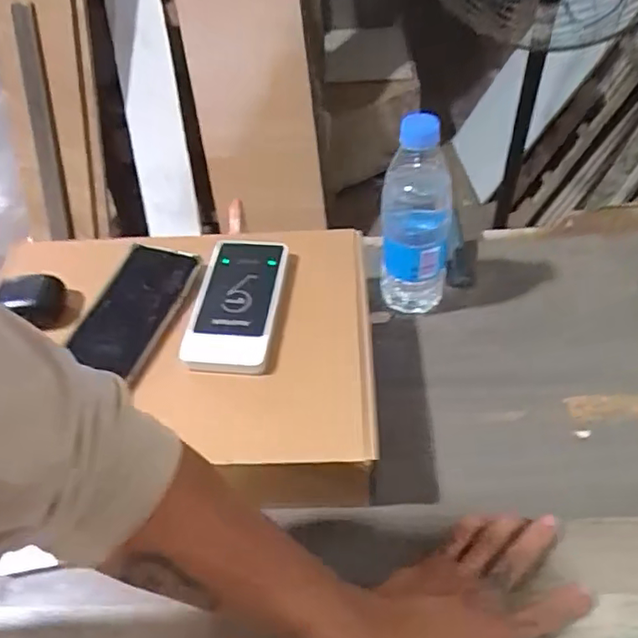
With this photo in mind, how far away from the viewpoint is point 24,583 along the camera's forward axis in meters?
0.466

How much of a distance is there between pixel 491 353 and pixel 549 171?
1.334 meters

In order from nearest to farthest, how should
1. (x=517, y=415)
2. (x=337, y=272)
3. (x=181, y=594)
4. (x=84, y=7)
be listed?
(x=181, y=594), (x=517, y=415), (x=337, y=272), (x=84, y=7)

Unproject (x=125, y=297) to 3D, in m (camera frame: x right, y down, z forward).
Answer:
(-0.176, -0.019, 0.534)

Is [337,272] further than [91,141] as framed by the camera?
No

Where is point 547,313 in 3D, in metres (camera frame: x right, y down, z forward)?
(0.239, -0.006, 0.616)

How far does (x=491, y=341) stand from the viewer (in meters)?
0.601

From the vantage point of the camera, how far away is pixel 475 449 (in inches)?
20.70

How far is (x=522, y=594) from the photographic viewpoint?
0.420 meters

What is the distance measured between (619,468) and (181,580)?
1.264 feet

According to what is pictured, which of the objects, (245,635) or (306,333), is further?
(306,333)

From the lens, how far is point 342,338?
63.3 centimetres

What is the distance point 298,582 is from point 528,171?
1.690 metres

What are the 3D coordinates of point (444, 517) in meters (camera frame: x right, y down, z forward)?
(0.105, 0.166, 0.492)

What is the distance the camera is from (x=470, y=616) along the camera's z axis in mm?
400

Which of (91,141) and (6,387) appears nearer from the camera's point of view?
(6,387)

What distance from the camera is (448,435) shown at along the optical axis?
0.533 m

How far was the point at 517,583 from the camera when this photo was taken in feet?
1.391

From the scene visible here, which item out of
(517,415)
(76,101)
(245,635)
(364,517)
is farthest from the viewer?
(76,101)

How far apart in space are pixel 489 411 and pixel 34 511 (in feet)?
1.352

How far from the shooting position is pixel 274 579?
337 millimetres

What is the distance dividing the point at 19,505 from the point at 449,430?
14.94 inches

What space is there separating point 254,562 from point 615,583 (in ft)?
0.912
